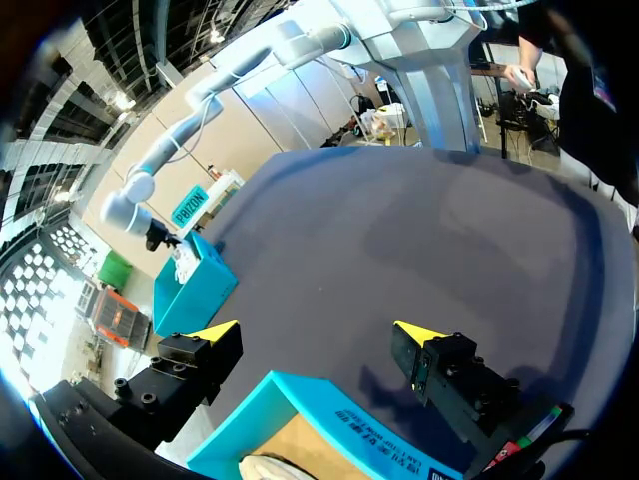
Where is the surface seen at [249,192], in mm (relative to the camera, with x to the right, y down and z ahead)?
(-355, -273, 1034)

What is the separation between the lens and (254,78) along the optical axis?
152.9 cm

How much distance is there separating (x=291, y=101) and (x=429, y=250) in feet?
8.50

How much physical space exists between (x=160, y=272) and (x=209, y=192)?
54.80 inches

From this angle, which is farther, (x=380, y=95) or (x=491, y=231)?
(x=380, y=95)

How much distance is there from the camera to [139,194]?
0.48m

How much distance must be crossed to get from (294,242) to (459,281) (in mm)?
423

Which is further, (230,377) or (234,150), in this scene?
(234,150)

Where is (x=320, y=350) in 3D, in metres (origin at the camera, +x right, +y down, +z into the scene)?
(0.006, 0.192, 0.353)

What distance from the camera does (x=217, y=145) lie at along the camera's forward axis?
1.95 m

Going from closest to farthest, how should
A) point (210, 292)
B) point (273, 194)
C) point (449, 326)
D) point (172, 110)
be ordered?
point (449, 326), point (210, 292), point (273, 194), point (172, 110)

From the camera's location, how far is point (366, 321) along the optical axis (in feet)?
1.13

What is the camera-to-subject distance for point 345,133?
8.909ft

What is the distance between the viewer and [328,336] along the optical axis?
36.3cm

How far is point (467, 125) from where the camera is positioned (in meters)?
0.61

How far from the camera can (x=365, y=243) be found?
45.0 cm

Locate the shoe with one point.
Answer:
(265, 468)

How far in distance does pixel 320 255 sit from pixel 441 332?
31.8 cm
